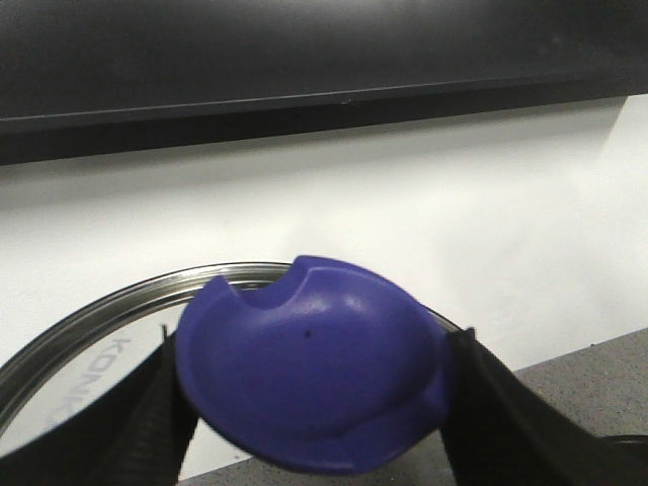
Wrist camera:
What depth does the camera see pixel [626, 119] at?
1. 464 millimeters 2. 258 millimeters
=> 1
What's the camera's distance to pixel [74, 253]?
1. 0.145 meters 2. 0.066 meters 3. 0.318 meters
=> 3
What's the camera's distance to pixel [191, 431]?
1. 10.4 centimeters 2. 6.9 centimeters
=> 1
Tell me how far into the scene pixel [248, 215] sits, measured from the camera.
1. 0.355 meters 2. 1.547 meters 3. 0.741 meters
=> 1
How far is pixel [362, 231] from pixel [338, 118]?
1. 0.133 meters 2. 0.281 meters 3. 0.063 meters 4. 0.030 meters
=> 1
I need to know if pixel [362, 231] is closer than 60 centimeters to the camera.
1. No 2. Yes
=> 2
